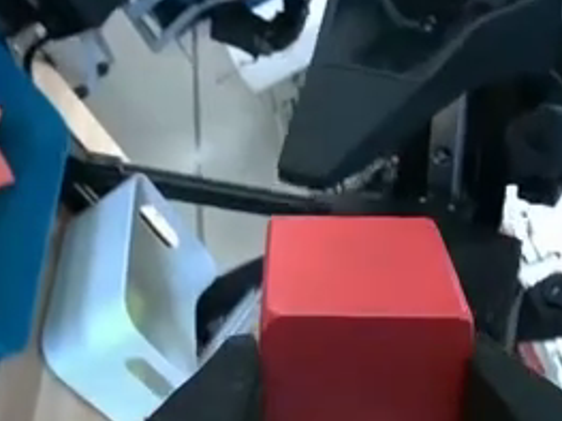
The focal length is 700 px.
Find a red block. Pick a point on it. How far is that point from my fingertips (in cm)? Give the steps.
Where the fingertips would meet: pixel (357, 373), depth ≈ 11.0 cm
Red block: pixel (366, 321), depth ≈ 9.2 cm
Ahead = object depth - fingertip depth = 9.2 - 11.0 = -1.8 cm
Right of the fingertips ≈ 0.0 cm
Down from the fingertips ≈ -1.0 cm
Total distance = √(ahead² + right² + down²) = √((-1.8)² + 0.0² + (-1.0)²) = 2.1 cm
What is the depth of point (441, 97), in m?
0.169
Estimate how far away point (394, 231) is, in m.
0.112
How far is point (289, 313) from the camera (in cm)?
9.2
